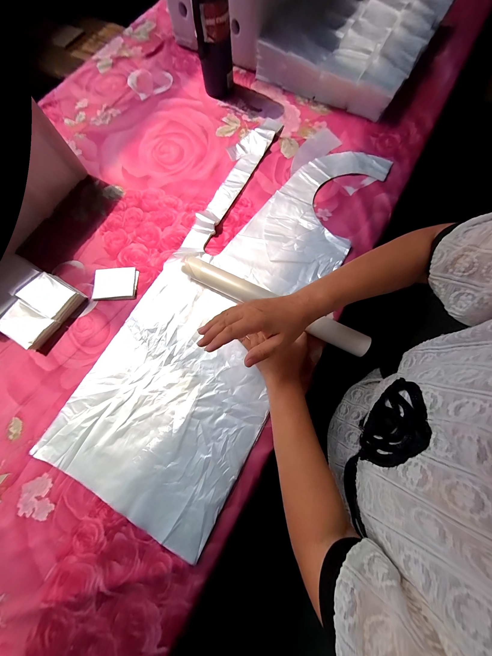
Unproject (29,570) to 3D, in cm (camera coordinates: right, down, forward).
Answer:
(-30.5, 34.1, 29.6)

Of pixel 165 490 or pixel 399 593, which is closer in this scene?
pixel 399 593

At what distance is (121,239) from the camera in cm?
44.4

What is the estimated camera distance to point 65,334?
1.293ft

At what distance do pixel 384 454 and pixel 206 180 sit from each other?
584 mm

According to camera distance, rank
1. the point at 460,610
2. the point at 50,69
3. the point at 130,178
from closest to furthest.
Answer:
the point at 460,610
the point at 130,178
the point at 50,69

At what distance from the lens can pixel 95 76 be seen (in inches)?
21.79

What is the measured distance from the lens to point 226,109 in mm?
532

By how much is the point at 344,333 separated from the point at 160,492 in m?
0.389

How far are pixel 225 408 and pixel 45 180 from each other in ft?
1.851

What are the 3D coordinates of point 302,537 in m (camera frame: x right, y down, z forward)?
(0.058, 0.215, 0.216)

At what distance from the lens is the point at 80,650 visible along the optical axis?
0.276 m

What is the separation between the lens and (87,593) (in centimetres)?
29.3

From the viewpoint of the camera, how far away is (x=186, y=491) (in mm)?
325

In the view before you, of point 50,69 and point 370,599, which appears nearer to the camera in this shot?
point 370,599

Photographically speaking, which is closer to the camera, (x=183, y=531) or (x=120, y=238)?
(x=183, y=531)

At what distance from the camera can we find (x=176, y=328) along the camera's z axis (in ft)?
1.294

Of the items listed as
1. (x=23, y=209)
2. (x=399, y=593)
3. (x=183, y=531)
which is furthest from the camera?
(x=23, y=209)

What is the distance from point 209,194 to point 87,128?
36.9 cm

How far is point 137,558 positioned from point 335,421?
376mm

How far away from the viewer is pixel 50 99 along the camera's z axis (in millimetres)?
536

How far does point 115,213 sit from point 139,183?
92 millimetres

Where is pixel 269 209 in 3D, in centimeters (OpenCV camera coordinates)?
(5.0, -25.7, 45.6)
